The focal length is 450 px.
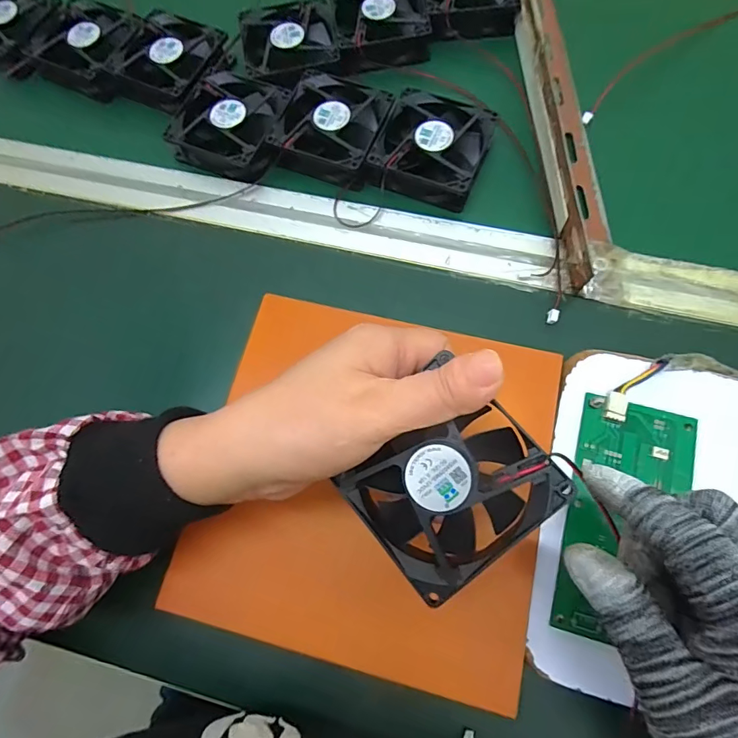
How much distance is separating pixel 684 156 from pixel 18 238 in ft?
2.091

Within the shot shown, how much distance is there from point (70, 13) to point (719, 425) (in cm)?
65.8

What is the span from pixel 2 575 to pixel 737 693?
11.04 inches

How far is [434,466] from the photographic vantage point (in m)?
0.194

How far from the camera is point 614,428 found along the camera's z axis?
0.270 meters

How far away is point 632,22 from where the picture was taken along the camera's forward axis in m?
0.465

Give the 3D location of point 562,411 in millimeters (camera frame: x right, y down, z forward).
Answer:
(121, 27, 278)

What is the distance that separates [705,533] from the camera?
168 millimetres

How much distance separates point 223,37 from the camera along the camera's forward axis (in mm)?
387

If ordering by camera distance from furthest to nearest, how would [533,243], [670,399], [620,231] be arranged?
[620,231] → [670,399] → [533,243]

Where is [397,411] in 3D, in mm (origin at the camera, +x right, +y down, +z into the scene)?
(11, 17, 177)

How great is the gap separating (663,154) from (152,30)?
51.5cm

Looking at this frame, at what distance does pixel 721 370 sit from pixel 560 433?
11.2 centimetres

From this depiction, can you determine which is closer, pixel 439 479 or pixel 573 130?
pixel 439 479

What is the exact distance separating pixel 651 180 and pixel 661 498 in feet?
1.455

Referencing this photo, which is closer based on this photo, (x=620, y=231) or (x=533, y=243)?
(x=533, y=243)

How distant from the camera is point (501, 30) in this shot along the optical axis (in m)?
0.394

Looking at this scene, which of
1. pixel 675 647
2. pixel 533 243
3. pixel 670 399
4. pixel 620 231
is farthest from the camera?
pixel 620 231

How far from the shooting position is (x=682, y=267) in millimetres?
320

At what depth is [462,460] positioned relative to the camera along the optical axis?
191mm

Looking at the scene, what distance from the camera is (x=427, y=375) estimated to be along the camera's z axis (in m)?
0.181

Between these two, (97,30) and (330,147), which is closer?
(330,147)

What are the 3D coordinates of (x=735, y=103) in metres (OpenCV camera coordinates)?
(0.354, -0.257, 0.431)
